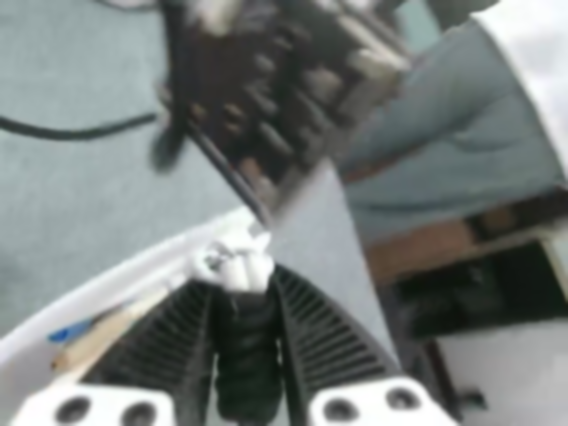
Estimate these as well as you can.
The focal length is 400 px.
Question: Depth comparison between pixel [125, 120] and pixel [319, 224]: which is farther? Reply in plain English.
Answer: Pixel [319, 224] is further.

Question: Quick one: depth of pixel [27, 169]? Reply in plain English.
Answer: Close to 35.8 cm.

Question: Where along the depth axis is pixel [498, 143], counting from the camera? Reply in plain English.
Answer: It's about 80.5 cm away.

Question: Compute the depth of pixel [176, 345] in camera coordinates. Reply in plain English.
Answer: Depth: 9.1 cm.

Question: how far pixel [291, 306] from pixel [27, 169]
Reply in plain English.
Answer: It's about 34.3 cm.

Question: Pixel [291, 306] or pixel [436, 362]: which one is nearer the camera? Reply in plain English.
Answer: Pixel [291, 306] is closer to the camera.

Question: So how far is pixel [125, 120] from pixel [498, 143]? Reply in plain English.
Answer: Somewhere around 70.6 cm.

